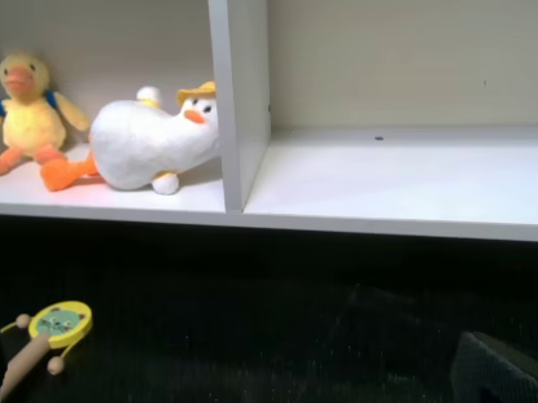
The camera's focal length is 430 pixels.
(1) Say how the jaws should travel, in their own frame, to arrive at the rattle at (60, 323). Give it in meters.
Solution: 0.121 m to the left / 0.174 m down / 0.179 m forward
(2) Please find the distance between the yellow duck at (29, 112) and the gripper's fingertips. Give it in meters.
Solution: 0.415 m
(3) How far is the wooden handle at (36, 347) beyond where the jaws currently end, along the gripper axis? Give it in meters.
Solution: 0.151 m
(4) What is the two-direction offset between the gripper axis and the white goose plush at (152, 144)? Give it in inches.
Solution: 1.9 in to the left / 1.9 in down
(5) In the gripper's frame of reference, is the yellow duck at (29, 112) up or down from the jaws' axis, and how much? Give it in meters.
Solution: 0.055 m down
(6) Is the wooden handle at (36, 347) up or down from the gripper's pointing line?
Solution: down
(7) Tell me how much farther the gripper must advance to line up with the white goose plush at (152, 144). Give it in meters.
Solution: 0.250 m
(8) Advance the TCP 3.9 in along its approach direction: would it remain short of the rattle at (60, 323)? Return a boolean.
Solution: true
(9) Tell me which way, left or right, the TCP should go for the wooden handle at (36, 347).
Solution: left
